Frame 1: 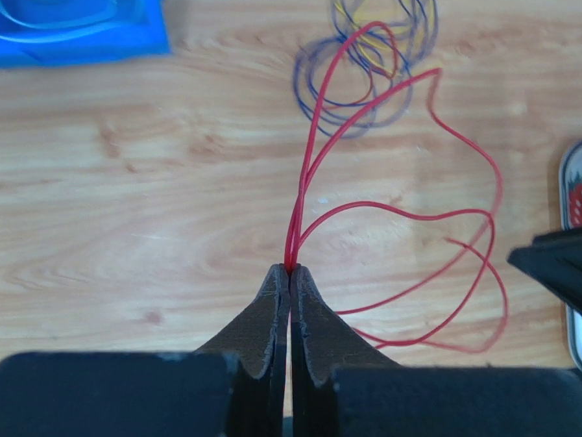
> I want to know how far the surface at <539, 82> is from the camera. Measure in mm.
460
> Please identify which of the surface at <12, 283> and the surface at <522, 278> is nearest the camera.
surface at <12, 283>
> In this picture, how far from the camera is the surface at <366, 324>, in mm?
431
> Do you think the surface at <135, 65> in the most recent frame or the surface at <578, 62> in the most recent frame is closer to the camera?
surface at <135, 65> in the most recent frame
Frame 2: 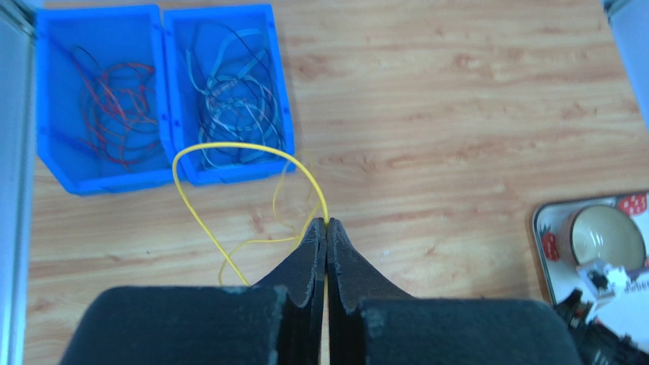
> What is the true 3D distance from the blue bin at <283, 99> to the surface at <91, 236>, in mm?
349
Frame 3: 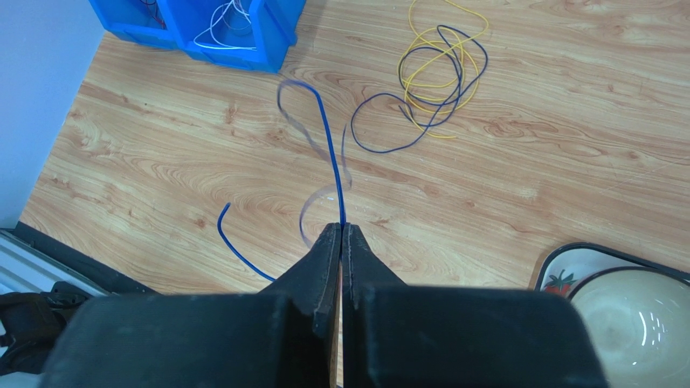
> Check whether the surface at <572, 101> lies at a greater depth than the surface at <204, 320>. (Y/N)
Y
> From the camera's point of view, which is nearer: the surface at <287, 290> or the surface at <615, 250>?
surface at <287, 290>
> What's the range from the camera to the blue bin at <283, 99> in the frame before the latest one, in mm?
448
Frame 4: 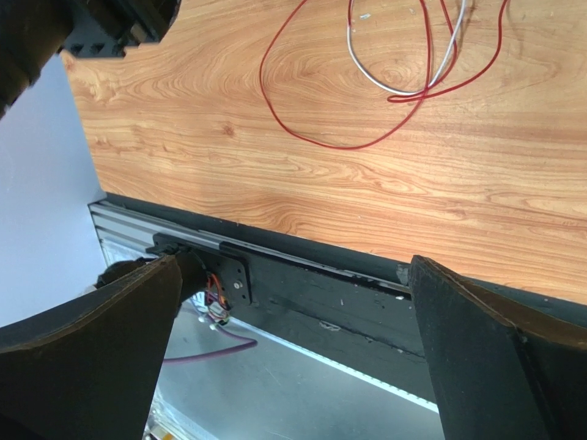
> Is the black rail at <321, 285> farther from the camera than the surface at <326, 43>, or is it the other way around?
black rail at <321, 285>
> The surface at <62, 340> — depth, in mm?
76
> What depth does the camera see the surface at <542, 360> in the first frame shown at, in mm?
464
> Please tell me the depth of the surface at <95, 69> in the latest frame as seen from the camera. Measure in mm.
560
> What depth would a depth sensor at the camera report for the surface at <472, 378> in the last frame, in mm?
95
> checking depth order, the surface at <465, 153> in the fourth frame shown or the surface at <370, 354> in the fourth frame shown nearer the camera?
surface at <465, 153> in the fourth frame shown
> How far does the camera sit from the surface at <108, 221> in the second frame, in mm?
488
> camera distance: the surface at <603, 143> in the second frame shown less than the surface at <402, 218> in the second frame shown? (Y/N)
N
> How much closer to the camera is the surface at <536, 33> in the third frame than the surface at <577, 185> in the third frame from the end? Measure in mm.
166
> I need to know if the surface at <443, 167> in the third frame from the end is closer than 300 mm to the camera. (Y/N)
N
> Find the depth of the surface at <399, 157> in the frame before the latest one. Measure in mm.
453
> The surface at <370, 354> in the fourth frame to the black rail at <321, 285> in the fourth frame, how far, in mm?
93
